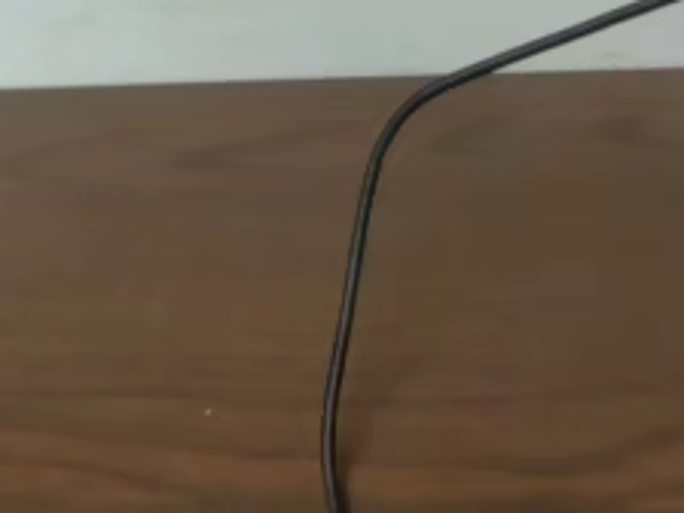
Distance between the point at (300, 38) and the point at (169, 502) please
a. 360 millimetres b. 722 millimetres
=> a
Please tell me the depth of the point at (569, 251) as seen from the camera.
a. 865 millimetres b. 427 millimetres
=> b
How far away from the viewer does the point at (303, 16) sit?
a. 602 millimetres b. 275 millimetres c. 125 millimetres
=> a
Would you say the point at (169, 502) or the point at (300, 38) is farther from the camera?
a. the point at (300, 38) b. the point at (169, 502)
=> a
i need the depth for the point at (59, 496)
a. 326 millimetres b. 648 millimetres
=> a
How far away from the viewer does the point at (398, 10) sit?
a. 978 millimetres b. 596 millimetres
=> b
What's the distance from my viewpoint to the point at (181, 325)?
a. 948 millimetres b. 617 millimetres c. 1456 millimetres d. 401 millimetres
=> d
